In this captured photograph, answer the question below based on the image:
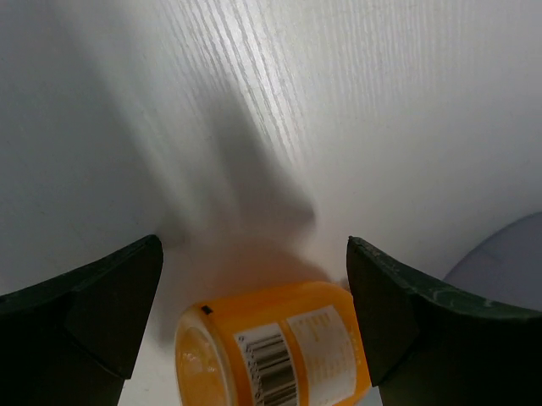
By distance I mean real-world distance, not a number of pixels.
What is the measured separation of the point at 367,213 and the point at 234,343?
0.331 feet

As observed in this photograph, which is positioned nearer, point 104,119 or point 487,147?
point 104,119

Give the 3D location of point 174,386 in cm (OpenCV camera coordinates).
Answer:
(-5.3, 10.6, 19.2)

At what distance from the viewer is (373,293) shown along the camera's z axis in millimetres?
112

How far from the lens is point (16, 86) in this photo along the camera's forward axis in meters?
0.11

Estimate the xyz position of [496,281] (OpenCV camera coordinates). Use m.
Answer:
(0.151, 0.049, 0.214)

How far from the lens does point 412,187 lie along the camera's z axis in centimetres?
18.4

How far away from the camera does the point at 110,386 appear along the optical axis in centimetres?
10.2

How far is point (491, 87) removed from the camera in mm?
171

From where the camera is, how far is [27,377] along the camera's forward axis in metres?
0.07

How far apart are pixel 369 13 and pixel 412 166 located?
0.08m

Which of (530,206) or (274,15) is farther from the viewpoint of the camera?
(530,206)

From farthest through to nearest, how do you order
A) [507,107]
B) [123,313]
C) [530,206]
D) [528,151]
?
[530,206], [528,151], [507,107], [123,313]

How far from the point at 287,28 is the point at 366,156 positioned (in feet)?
0.23

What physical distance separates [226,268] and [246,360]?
0.05 metres

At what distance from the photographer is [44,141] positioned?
118 millimetres

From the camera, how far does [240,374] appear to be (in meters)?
0.12
